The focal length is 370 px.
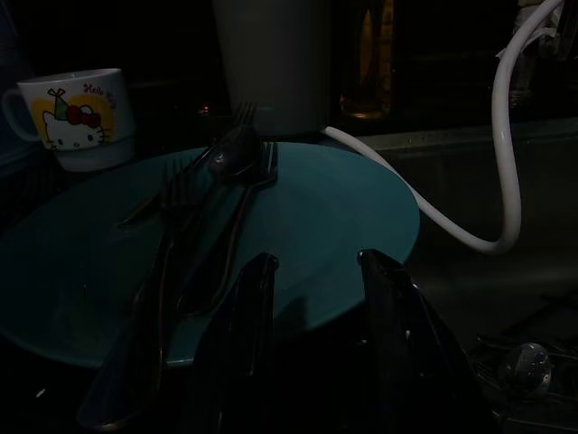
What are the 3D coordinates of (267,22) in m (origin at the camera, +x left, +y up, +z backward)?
(0.023, 0.170, -0.330)

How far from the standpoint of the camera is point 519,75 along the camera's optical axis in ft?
1.431

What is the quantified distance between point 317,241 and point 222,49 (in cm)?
26.2

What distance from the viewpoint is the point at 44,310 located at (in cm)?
14.6

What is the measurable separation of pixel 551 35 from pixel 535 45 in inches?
0.71

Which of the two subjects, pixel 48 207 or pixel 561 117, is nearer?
pixel 48 207

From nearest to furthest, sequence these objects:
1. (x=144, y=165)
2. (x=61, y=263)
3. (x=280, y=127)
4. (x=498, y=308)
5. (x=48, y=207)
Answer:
(x=61, y=263) → (x=48, y=207) → (x=144, y=165) → (x=280, y=127) → (x=498, y=308)

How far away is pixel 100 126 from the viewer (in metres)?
0.321

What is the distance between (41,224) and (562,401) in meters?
0.448

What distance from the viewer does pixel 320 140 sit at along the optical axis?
15.79 inches

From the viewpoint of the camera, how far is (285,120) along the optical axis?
0.371 m

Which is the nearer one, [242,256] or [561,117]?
[242,256]

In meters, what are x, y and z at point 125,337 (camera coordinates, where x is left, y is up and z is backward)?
(0.047, -0.035, -0.103)

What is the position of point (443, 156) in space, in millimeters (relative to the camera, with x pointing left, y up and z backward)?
(-167, 62, -409)

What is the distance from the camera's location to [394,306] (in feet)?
0.268

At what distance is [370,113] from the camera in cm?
42.9

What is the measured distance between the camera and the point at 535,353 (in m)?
0.371

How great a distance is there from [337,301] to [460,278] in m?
0.403

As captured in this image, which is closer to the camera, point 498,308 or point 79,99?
point 79,99

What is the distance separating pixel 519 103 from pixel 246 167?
1.206 feet

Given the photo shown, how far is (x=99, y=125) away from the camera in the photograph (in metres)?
0.321

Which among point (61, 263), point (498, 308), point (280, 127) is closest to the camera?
point (61, 263)

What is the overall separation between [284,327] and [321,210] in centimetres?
11.2
